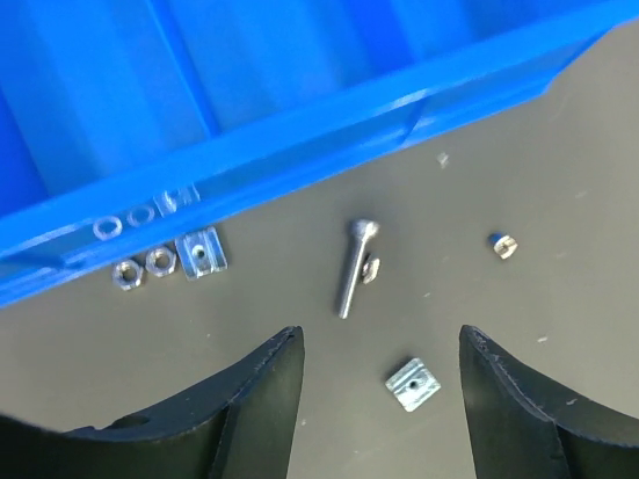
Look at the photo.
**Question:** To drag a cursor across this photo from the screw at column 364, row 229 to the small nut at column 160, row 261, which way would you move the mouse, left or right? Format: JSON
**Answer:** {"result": "left"}

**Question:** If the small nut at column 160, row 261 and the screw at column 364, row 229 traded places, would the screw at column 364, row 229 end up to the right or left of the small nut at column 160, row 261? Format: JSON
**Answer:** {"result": "left"}

